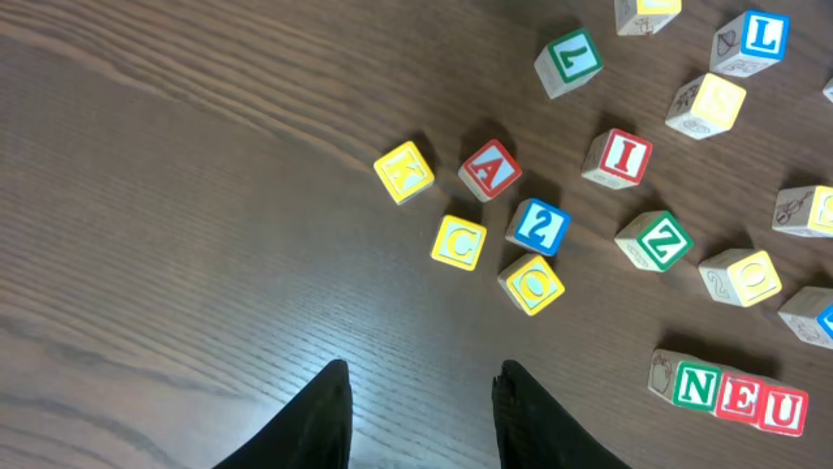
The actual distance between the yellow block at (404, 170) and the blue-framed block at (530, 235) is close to 4 in.
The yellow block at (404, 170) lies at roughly 11 in from the camera.
